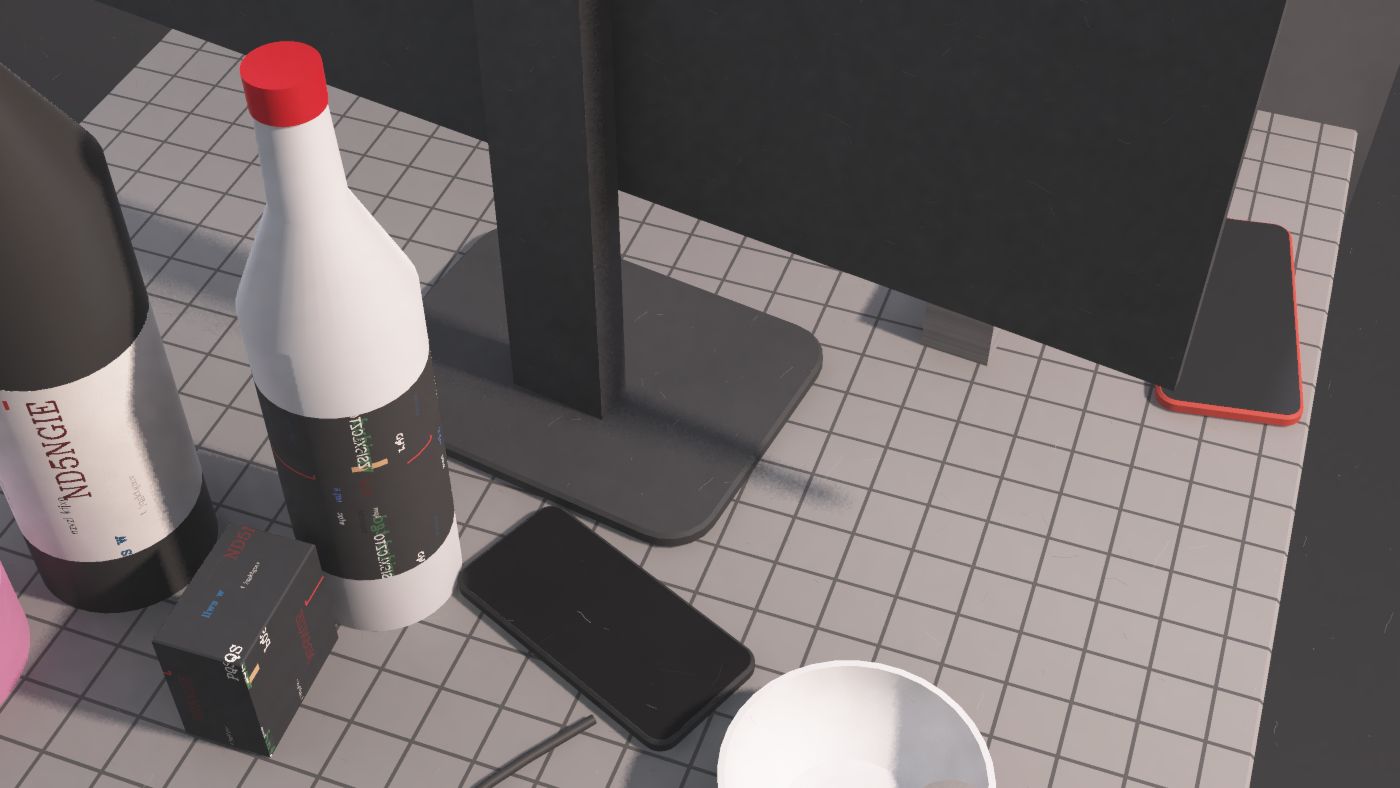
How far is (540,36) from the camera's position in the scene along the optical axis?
2.484ft

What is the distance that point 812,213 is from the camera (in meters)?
0.784

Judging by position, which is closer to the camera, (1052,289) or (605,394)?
(1052,289)

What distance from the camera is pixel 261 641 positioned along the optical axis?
752mm

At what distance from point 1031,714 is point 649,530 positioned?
204 millimetres

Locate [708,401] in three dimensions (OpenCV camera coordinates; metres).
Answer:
(0.005, 0.004, 0.929)

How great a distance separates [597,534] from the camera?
871 mm

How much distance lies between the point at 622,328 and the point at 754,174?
14.7 centimetres

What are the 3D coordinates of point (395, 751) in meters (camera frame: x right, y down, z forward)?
(-0.138, 0.162, 0.793)

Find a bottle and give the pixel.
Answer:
(342, 363)

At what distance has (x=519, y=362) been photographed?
36.33 inches

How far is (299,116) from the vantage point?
647 mm

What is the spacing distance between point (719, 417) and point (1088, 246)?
0.262 meters

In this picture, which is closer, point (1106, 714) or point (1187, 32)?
point (1187, 32)

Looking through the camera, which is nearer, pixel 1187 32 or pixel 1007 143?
pixel 1187 32

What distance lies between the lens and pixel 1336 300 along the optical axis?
7.340 feet

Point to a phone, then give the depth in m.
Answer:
(607,627), 0.830 m

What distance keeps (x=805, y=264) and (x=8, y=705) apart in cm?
48.7

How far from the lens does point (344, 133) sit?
1101 mm
